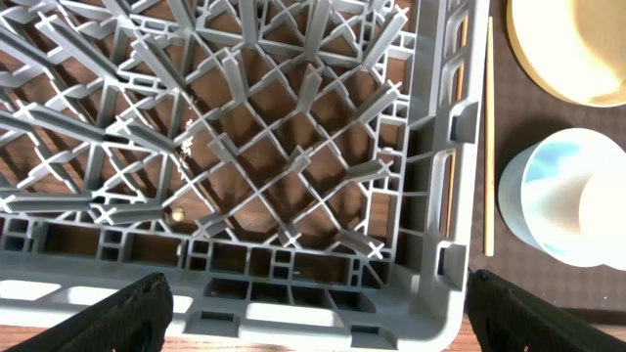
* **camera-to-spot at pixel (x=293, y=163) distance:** 26 centimeters
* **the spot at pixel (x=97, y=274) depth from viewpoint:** 22 centimeters
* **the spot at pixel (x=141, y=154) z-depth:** 27 centimeters
